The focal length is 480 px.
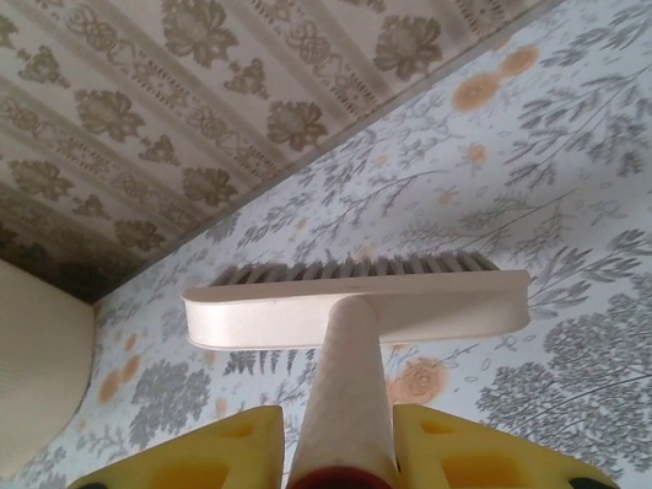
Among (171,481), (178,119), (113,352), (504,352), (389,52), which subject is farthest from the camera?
(113,352)

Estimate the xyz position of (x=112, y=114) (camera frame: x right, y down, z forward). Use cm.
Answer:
(-22.4, -13.6, 50.1)

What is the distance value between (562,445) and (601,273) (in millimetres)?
96

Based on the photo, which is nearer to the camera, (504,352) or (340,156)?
(504,352)

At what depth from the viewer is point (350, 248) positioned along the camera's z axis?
404 mm

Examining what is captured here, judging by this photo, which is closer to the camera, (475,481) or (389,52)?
(475,481)

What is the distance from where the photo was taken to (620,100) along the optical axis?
0.31 metres

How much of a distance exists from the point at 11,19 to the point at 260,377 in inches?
15.06

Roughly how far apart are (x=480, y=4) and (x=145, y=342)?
491 mm

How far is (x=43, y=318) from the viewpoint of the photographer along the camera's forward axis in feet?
1.92

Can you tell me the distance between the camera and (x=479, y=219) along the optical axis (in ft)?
1.10

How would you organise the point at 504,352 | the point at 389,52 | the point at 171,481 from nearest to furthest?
the point at 171,481, the point at 504,352, the point at 389,52

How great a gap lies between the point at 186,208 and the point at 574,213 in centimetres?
46.2

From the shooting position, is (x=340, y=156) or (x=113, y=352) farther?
(x=113, y=352)

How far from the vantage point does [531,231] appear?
0.30 meters

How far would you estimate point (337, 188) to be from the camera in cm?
45.6

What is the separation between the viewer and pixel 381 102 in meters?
0.50

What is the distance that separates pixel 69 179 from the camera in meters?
0.57

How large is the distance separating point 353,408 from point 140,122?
490 mm

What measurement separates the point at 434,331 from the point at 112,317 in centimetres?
54.8

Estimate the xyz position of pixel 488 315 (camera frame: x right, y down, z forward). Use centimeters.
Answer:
(6.7, 2.9, 19.7)

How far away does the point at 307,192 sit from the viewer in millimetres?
484

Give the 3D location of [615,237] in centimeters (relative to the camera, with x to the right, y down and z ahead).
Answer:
(16.5, -0.4, 26.9)
